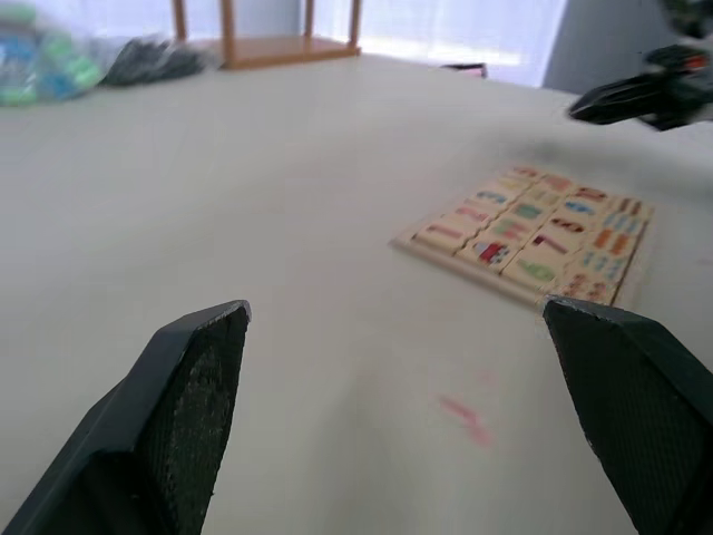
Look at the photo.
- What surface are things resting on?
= A large white tabletop
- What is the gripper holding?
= Nothing; its jaws are open and empty
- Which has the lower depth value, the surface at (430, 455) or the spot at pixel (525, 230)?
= surface at (430, 455)
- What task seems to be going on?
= It's unclear, but the robot may be about to work with the wooden picture-tile puzzle.
